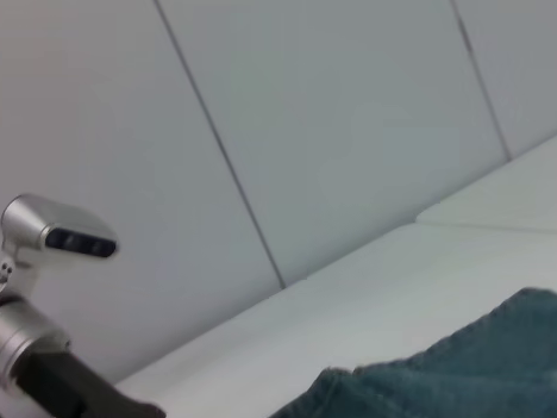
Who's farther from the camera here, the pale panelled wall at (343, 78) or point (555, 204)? pale panelled wall at (343, 78)
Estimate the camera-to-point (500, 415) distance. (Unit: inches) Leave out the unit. 16.2
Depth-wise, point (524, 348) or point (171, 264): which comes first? point (524, 348)
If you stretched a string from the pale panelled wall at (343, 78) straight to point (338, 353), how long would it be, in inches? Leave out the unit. 16.4
